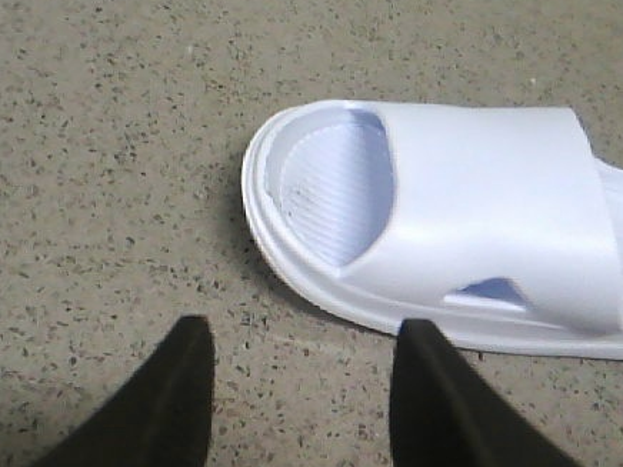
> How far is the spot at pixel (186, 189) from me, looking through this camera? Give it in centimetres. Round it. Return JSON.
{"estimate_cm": 26}
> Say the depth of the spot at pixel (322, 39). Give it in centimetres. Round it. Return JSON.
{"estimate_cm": 33}
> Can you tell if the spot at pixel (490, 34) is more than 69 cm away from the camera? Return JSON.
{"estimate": false}
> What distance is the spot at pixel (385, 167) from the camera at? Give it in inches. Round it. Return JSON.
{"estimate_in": 10}
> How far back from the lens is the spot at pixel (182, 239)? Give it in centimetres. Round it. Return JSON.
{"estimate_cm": 25}
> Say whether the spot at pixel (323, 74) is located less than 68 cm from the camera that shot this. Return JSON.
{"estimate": true}
